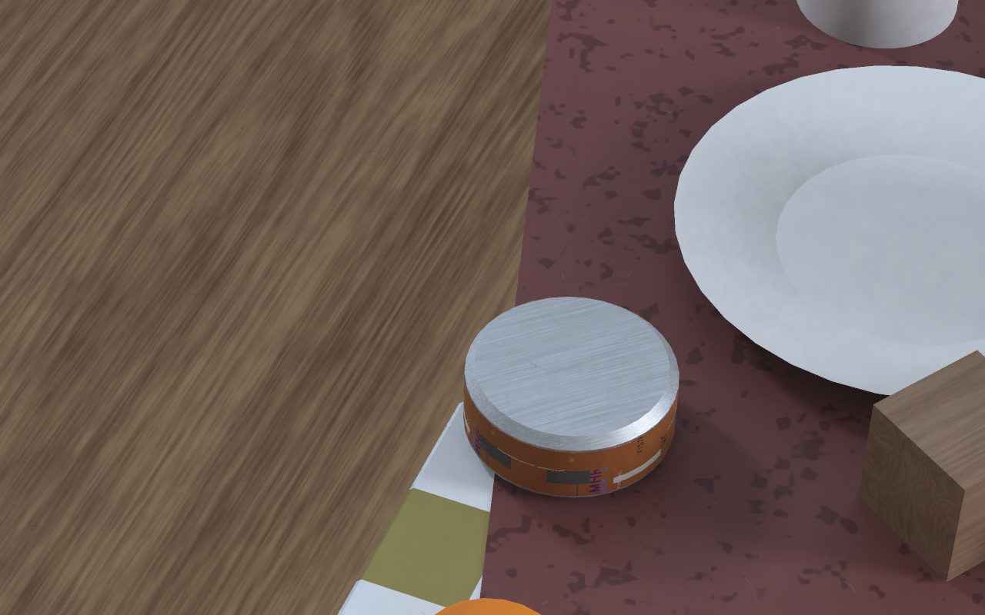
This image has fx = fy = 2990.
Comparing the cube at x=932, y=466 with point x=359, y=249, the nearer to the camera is the cube at x=932, y=466.
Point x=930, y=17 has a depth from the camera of 1.37 m.
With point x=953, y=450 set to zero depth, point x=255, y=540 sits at 1.15 m.
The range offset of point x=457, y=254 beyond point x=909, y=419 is 1.37 m.
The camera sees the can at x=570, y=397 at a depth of 1.17 m.
